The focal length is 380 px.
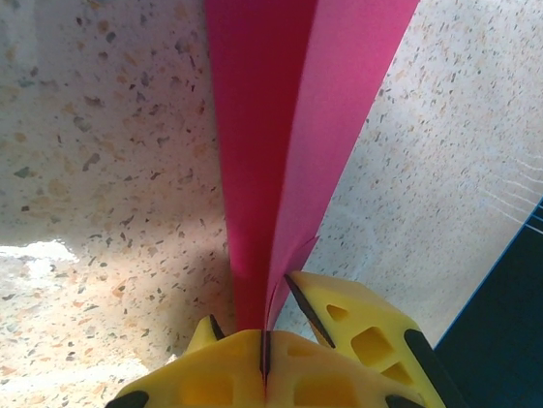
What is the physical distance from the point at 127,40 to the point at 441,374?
125 millimetres

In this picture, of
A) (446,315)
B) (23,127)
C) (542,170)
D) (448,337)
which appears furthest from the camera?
(448,337)

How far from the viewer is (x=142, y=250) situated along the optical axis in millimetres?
108

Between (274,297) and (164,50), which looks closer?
(164,50)

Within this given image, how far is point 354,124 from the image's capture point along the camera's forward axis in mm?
144

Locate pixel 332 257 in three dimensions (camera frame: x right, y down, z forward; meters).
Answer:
(0.031, 0.027, 0.193)

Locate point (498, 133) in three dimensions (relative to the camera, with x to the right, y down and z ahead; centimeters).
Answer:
(16.4, -5.1, 27.4)

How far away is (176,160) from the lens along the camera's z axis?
0.332 ft

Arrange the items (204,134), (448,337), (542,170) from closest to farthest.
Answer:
(204,134) → (542,170) → (448,337)

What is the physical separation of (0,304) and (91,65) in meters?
0.060

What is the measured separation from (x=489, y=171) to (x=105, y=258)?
30.4 cm

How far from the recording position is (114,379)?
128mm

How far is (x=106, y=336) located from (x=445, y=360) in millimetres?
685

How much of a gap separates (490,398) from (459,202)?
497 millimetres

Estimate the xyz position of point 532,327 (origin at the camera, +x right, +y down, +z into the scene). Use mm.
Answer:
(418, 197, 604)

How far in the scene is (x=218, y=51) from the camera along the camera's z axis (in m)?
0.090

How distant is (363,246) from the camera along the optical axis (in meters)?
0.213

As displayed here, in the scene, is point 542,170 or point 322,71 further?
point 542,170

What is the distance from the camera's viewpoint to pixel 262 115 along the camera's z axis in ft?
0.327

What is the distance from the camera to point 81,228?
0.301 feet

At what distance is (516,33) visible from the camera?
0.207m

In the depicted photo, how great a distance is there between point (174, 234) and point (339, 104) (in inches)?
2.64
